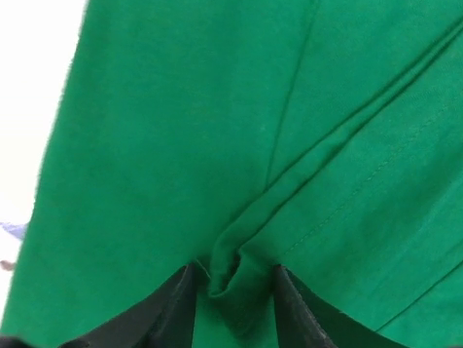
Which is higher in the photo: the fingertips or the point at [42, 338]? The fingertips
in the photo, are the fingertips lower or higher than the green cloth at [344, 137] Lower
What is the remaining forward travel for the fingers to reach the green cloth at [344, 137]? 2.7 cm
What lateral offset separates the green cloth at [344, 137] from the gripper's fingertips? Right: 3.9 cm
